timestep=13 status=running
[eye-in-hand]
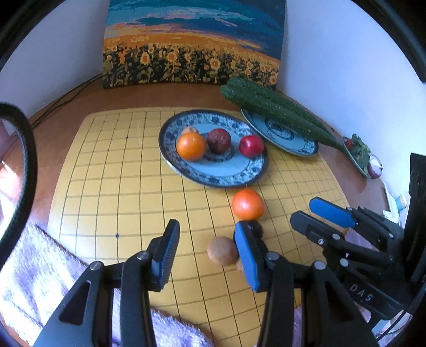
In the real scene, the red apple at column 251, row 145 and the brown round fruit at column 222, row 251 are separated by 13.1cm, point to point.
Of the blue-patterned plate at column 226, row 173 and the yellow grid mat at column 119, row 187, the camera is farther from the blue-patterned plate.
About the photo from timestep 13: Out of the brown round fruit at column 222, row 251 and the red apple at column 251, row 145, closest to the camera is the brown round fruit.
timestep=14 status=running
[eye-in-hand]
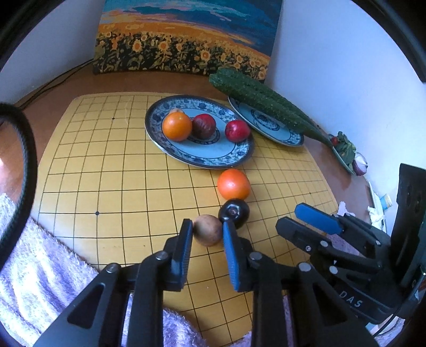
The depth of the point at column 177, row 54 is 29.5cm.
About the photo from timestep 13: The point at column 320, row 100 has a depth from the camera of 40.1cm.
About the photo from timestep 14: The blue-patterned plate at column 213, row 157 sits 18.6cm from the camera.
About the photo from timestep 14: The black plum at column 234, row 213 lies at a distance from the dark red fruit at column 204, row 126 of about 10.5cm.
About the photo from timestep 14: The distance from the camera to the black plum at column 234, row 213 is 13.1cm.
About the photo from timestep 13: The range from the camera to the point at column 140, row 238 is 13.3cm.
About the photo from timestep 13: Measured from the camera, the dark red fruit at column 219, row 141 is 18.3cm away.
